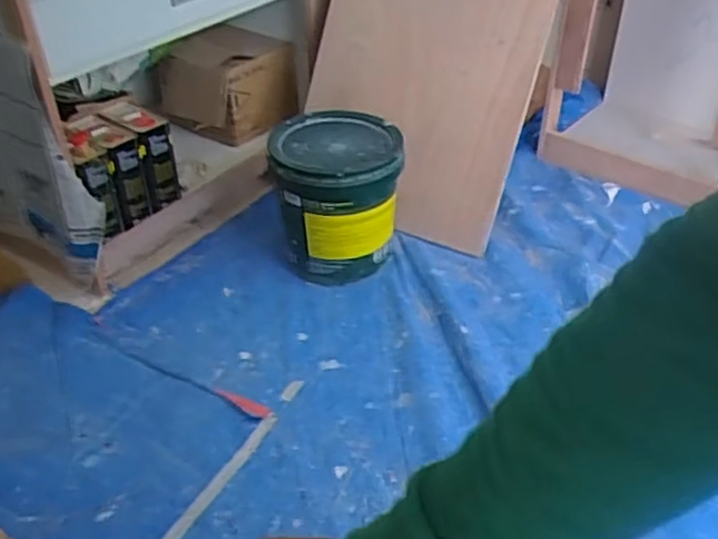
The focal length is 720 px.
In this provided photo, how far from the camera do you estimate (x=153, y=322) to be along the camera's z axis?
1.596m

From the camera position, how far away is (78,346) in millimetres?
1572

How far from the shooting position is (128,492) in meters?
1.261

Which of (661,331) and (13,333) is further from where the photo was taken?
(13,333)

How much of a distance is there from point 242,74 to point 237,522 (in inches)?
50.44

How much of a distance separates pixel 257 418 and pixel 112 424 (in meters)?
0.273

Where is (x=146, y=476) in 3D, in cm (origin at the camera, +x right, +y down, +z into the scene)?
(-37.3, 36.3, 128.0)

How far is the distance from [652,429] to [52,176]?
1.431 m

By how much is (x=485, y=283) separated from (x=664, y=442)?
4.388 ft

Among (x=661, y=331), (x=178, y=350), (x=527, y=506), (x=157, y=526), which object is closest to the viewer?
(x=661, y=331)

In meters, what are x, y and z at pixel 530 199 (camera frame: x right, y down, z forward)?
(0.455, -0.185, 1.886)

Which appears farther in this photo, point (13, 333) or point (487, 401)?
point (13, 333)

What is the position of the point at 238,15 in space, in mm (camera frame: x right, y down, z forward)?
(-334, -710, 2020)

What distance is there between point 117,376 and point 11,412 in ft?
0.654

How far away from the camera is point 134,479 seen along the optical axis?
4.193ft

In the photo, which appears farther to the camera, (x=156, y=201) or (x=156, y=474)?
(x=156, y=201)

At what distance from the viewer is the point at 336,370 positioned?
1.470m

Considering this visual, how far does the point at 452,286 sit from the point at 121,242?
2.648 feet

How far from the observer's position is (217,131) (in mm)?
2113

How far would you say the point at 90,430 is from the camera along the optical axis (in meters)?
1.375

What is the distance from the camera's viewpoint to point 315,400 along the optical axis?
141.9cm

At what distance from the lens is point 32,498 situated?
1241 mm

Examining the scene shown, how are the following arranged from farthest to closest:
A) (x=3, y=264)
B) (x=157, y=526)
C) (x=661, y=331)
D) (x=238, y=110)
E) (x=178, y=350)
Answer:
(x=238, y=110) → (x=3, y=264) → (x=178, y=350) → (x=157, y=526) → (x=661, y=331)
